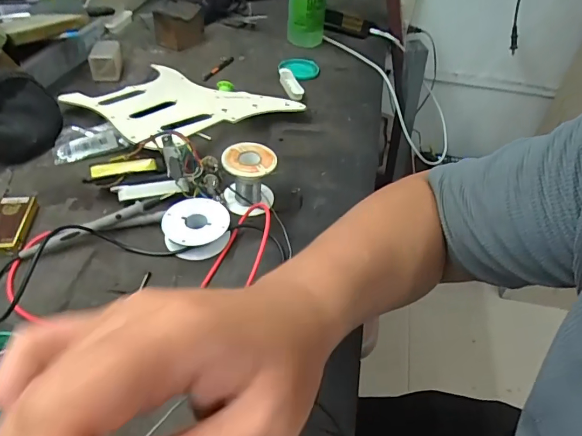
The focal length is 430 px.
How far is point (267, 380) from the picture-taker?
0.161m

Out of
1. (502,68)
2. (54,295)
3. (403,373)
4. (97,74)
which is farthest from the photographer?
(502,68)

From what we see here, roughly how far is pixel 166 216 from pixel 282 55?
0.418m

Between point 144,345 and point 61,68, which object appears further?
point 61,68

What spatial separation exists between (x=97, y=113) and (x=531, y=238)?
48.1 cm

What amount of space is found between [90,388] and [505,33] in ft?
4.751

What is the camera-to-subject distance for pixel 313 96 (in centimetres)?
63.0

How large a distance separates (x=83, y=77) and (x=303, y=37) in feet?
1.229

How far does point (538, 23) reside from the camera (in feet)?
3.781

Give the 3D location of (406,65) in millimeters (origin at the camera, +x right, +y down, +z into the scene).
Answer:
(219, -289, 818)

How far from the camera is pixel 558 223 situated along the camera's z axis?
11.61 inches

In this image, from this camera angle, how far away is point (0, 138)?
45.8cm

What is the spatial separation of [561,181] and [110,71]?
0.570m

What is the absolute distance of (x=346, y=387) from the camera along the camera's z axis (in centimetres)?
31.5

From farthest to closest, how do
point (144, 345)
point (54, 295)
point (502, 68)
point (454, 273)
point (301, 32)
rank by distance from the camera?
point (502, 68) → point (301, 32) → point (454, 273) → point (54, 295) → point (144, 345)

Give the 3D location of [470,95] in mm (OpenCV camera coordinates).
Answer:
(519, -354, 1248)

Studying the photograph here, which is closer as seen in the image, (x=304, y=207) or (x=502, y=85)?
(x=304, y=207)

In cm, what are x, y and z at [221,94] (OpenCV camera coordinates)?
(-9.3, -16.6, 57.9)

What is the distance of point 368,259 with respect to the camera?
0.288 meters

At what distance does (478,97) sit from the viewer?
1.248 meters

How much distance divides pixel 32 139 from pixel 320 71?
430 millimetres

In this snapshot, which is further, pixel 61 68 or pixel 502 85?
pixel 502 85

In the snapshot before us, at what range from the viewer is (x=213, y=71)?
665mm
